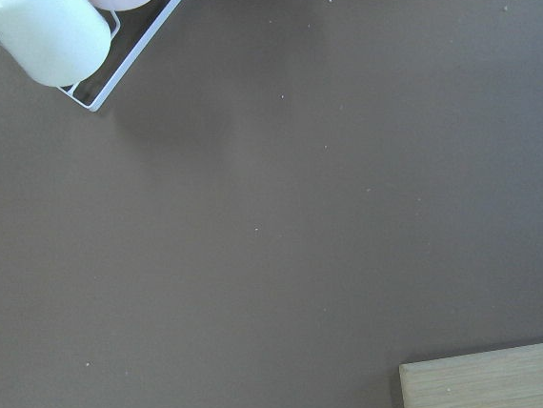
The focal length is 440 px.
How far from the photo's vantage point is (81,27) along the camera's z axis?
0.329 meters

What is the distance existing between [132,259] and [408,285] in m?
0.269

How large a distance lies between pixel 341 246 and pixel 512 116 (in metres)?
0.217

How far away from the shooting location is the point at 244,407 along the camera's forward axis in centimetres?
42.3

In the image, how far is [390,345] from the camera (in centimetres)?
42.8

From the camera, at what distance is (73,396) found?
1.392 ft

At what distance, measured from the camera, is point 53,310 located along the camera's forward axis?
1.410 feet

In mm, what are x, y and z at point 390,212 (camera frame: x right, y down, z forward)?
(117, 8, 437)

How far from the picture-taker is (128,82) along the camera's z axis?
0.445 metres

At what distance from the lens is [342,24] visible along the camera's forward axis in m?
0.449

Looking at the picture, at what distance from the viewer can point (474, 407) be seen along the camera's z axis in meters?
0.415

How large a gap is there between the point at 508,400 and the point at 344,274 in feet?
0.636

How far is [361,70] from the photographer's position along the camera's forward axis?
446 mm

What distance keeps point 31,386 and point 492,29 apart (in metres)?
0.577

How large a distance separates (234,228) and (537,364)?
0.318m

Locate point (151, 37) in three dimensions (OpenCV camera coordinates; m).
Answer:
(-0.121, -0.168, 0.449)

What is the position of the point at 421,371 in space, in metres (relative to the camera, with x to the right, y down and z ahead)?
(0.141, 0.158, 0.416)

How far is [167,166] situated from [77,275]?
136mm
